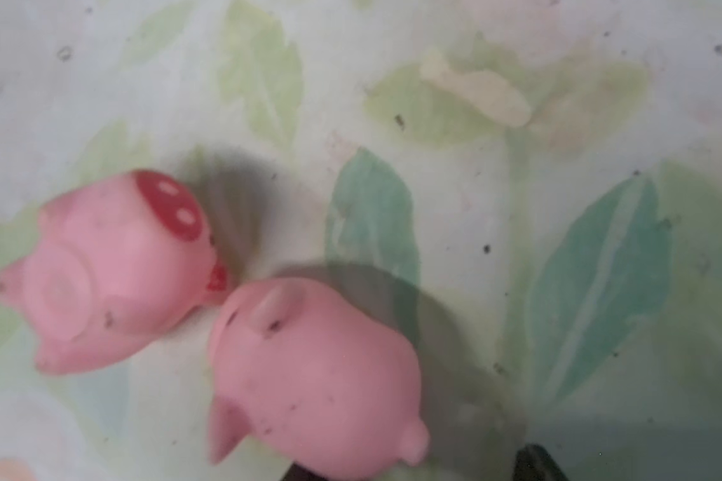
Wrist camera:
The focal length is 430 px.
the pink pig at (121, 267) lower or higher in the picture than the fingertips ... higher
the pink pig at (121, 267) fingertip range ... 70 mm
